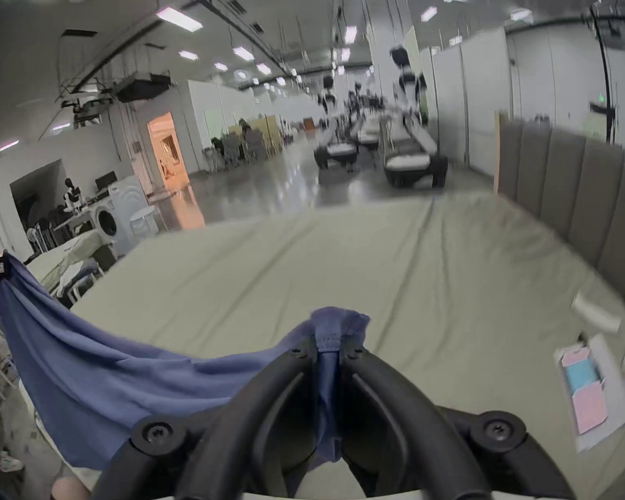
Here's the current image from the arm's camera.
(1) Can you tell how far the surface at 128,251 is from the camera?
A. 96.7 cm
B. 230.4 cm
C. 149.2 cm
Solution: B. 230.4 cm
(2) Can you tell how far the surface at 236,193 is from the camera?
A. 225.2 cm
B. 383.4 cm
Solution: B. 383.4 cm
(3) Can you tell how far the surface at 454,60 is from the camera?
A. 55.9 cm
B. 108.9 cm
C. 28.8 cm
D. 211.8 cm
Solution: D. 211.8 cm
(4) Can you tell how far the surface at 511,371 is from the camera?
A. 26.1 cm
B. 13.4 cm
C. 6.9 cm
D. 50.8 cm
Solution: A. 26.1 cm
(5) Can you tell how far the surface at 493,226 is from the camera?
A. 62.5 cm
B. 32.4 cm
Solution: A. 62.5 cm
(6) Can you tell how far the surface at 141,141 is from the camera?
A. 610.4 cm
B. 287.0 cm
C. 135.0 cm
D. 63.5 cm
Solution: A. 610.4 cm
